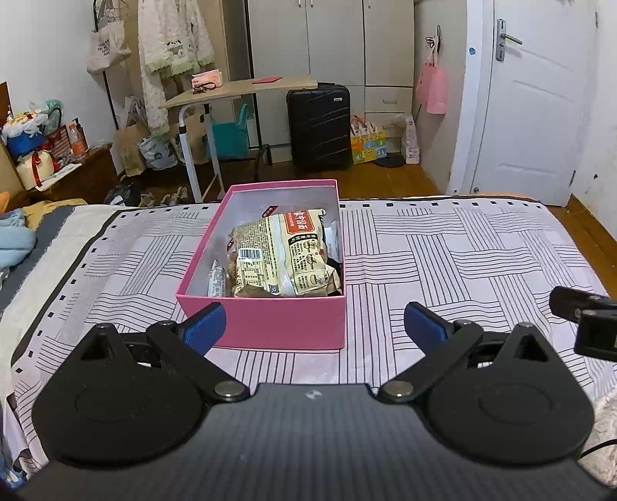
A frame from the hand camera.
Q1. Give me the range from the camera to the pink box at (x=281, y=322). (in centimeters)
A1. approx. 33.0 centimeters

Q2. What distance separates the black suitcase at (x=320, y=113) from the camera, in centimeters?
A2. approx. 153.2 centimeters

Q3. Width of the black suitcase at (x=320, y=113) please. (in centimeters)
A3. approx. 35.5 centimeters

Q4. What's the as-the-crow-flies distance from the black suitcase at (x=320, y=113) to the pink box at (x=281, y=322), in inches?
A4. approx. 57.1 inches

